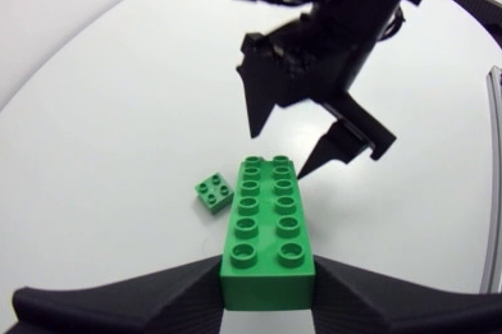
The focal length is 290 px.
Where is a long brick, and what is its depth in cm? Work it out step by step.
Position in the image: (268, 213)
Endpoints: (227, 232), (307, 232)
Apparent size = 307 - 227 = 80 px
Real size ≈ 3.1 cm
Depth = focal length * real size / apparent size = 290 * 3.1 / 80 = 11.2 cm
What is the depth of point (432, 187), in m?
0.324
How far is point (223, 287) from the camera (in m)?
0.096
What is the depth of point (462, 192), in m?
0.321
